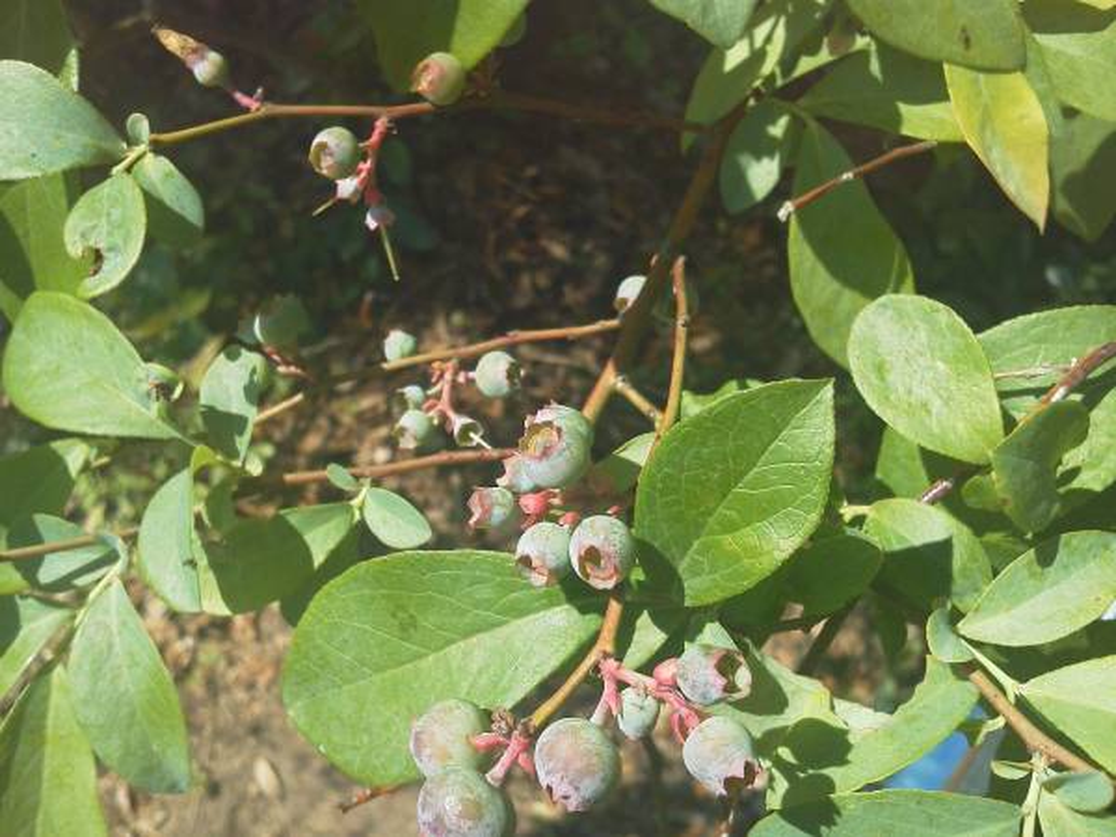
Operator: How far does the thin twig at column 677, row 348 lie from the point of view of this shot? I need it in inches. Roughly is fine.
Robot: approx. 12 in
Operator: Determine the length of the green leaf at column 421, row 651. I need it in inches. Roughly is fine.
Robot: approx. 2 in
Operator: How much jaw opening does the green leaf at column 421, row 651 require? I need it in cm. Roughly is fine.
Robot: approx. 3 cm
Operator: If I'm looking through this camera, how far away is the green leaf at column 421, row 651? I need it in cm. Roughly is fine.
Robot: approx. 25 cm
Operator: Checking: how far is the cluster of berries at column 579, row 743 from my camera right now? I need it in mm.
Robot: approx. 216 mm
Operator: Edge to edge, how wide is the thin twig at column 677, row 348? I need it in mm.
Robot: approx. 2 mm
